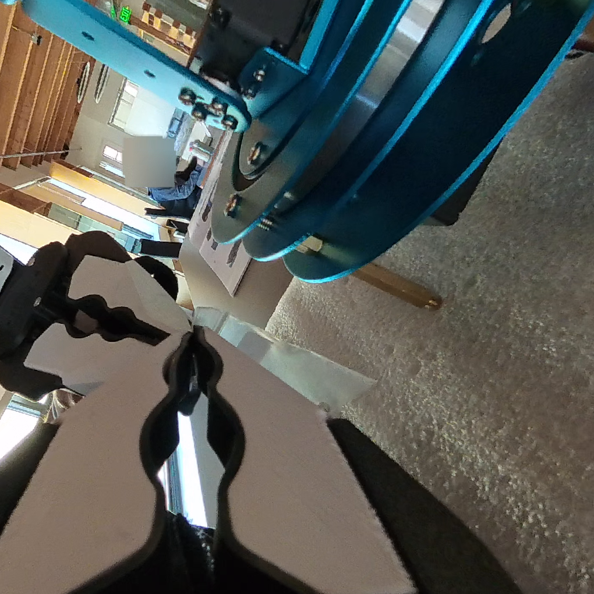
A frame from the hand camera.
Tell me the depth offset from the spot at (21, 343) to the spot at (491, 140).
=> -0.109 m
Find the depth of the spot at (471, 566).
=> 0.068 m
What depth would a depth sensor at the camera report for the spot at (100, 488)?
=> 0.070 m
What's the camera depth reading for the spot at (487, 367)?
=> 0.135 m
